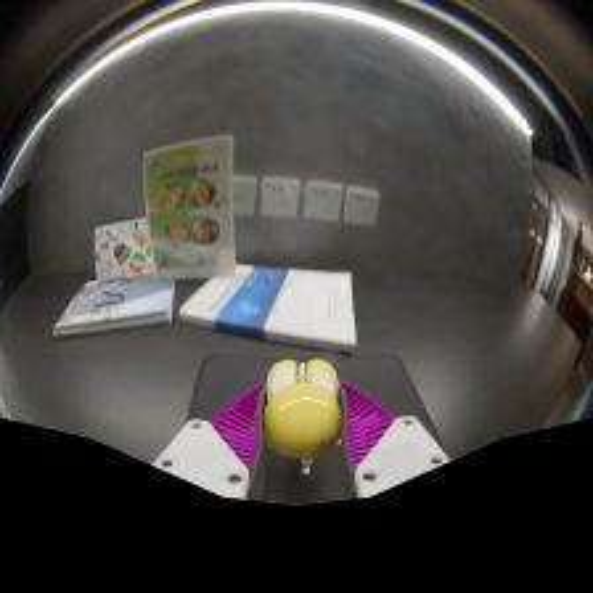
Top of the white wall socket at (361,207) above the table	234 millimeters
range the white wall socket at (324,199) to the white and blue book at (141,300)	474 millimeters
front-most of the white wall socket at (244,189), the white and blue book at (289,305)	the white and blue book
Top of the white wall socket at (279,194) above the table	232 millimeters
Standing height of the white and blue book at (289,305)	32 millimeters
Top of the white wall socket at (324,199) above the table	233 millimeters
